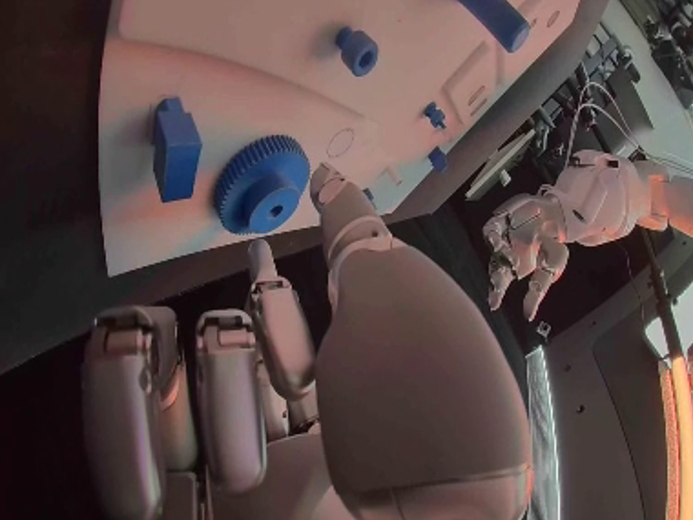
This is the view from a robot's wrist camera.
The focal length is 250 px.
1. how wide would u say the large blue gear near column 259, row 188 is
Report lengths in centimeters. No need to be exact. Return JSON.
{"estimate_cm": 6}
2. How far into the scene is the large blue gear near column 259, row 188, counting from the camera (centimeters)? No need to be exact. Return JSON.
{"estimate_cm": 12}
